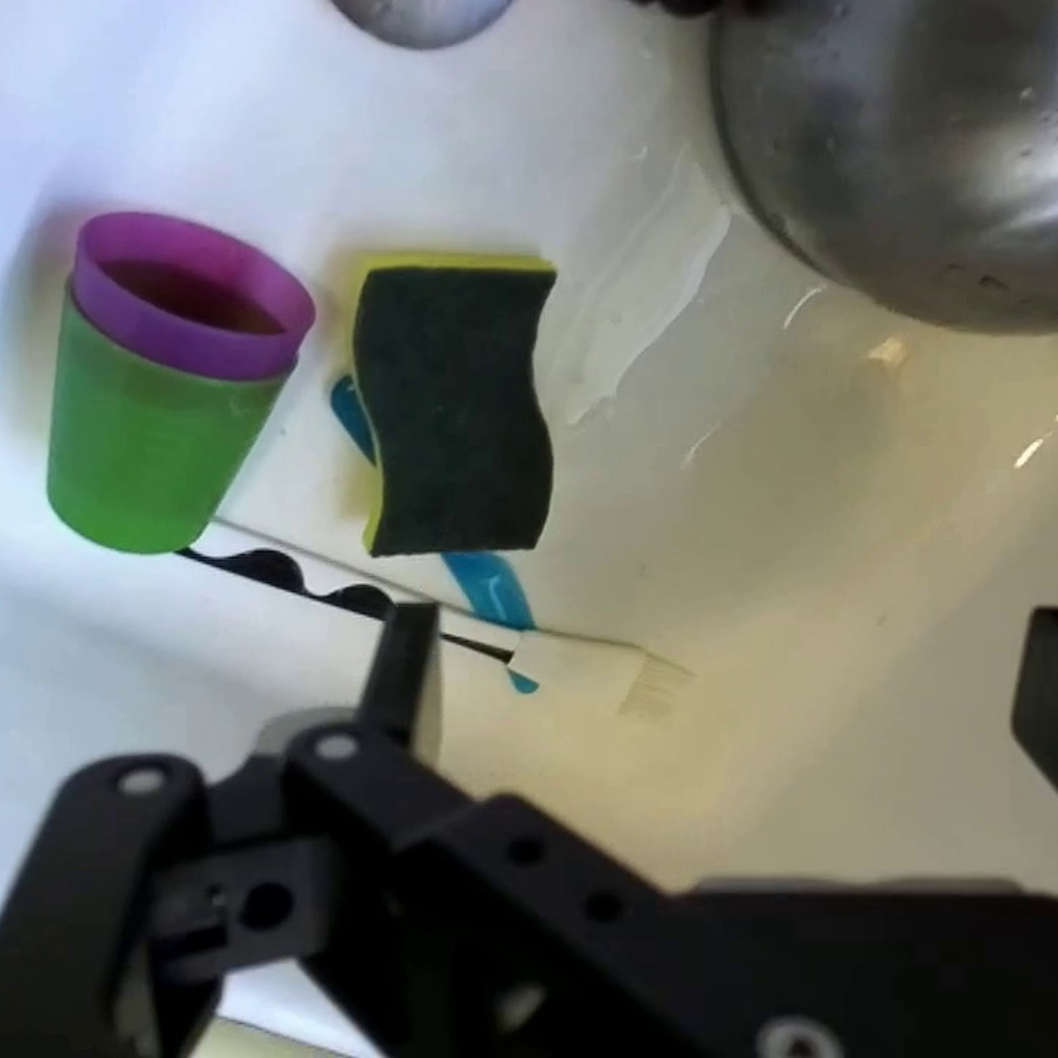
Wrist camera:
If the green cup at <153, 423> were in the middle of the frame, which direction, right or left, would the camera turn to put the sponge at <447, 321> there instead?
right
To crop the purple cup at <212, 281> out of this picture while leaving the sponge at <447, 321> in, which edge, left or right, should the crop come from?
left
